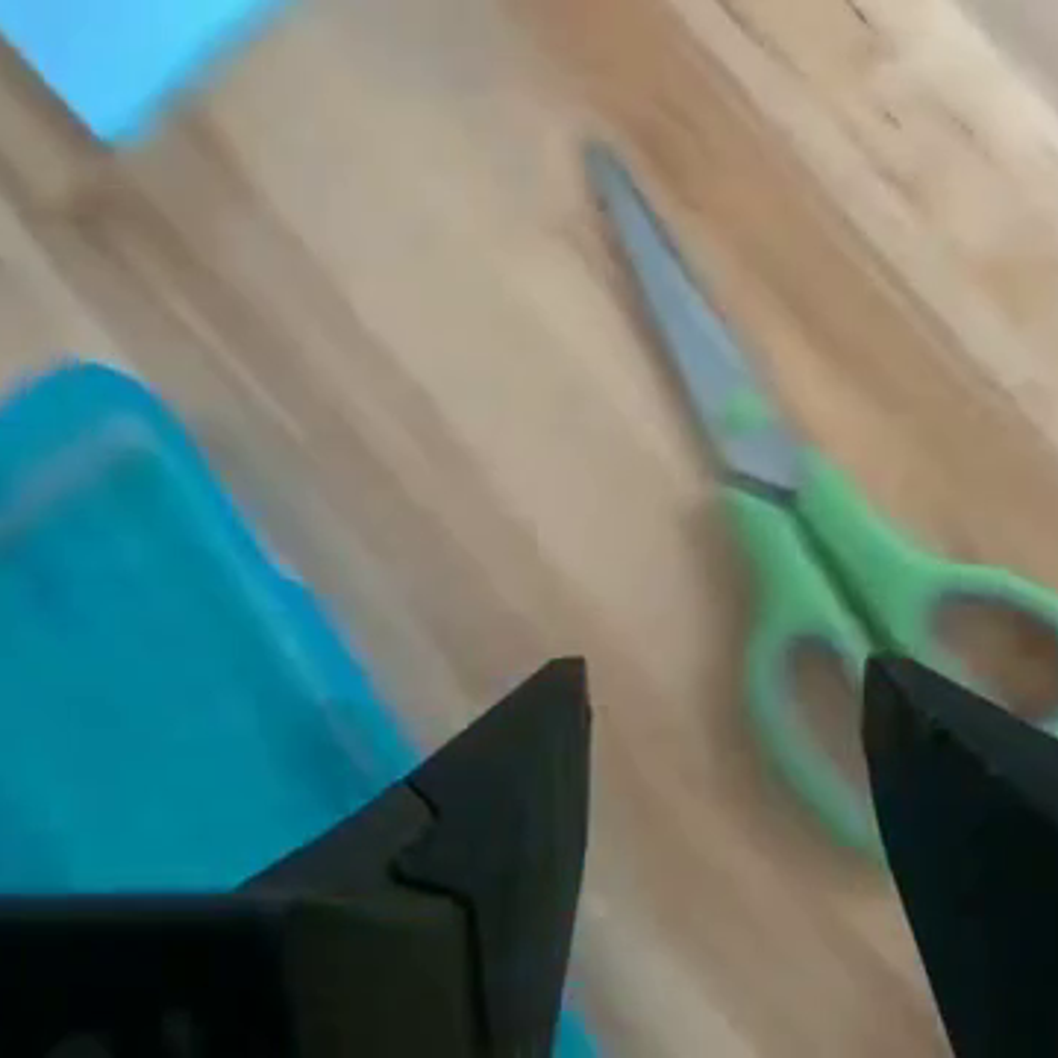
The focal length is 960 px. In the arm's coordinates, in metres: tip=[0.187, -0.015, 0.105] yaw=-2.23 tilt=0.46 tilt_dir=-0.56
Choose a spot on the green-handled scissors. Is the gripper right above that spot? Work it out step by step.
Green-handled scissors: pixel (856, 589)
Where the gripper would land: (719, 663)
Error right in the image ≈ 0.032 m
Error up in the image ≈ 0.017 m
Image right, in the arm's axes = (cos(yaw), sin(yaw)) = (cos(-2.23), sin(-2.23)) = (-0.612, -0.790)
Image up, in the arm's axes = (-sin(yaw), cos(yaw)) = (0.790, -0.612)
Move = error right * image right + error up * image up = 0.032 * (-0.612, -0.790) + 0.017 * (0.790, -0.612) = (-0.006, -0.036) m
Goal = tip + move = (0.187, -0.015) + (-0.006, -0.036) = (0.181, -0.051) m
Length of the move = sqrt((-0.006)^2 + (-0.036)^2) = 0.036 m
Lined up (within 0.02 m)? 0.036 >= 0.02, so no
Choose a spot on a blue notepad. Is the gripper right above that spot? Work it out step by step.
Blue notepad: pixel (119, 54)
Where the gripper would land: (719, 663)
Error right in the image ≈ -0.152 m
Error up in the image ≈ 0.154 m
Image right, in the arm's axes = (cos(yaw), sin(yaw)) = (cos(-2.23), sin(-2.23)) = (-0.612, -0.790)
Image up, in the arm's axes = (-sin(yaw), cos(yaw)) = (0.790, -0.612)
Move = error right * image right + error up * image up = -0.152 * (-0.612, -0.790) + 0.154 * (0.790, -0.612) = (0.215, 0.026) m
Goal = tip + move = (0.187, -0.015) + (0.215, 0.026) = (0.402, 0.011) m
Length of the move = sqrt(0.215^2 + 0.026^2) = 0.217 m
Lined up (within 0.02 m)? 0.217 >= 0.02, so no
